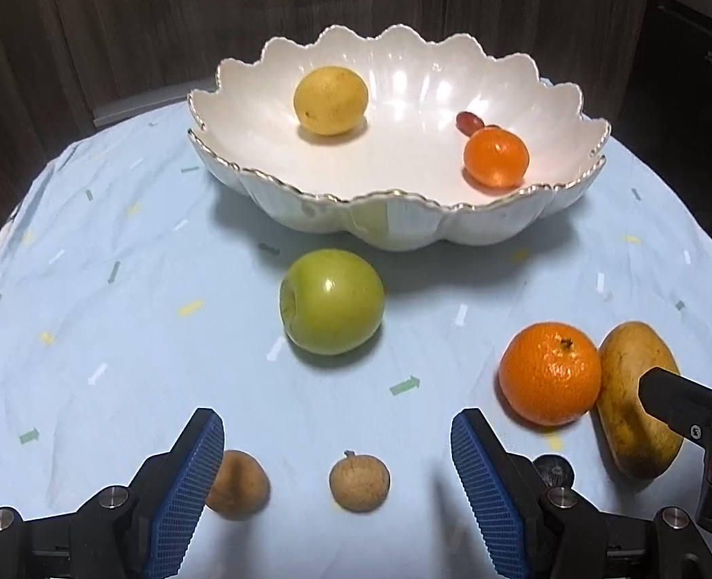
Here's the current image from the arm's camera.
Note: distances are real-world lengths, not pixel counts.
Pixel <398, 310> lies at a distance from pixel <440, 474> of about 87 millimeters.
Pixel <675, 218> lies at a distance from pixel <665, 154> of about 507 millimeters.
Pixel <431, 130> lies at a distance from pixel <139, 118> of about 294 millimeters.
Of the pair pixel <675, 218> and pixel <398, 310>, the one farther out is pixel <675, 218>.
